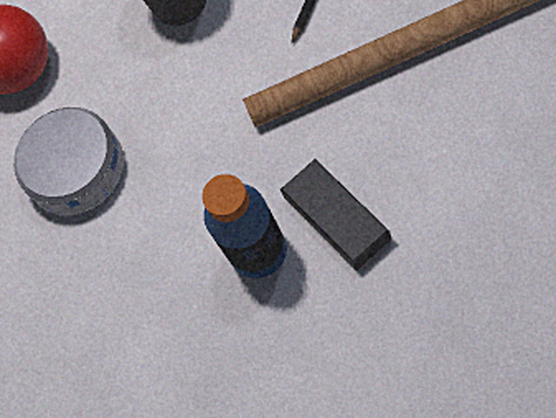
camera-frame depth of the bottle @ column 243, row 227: 74.7 centimetres
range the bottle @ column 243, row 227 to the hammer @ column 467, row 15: 25.6 centimetres
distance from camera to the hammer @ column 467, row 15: 84.8 centimetres
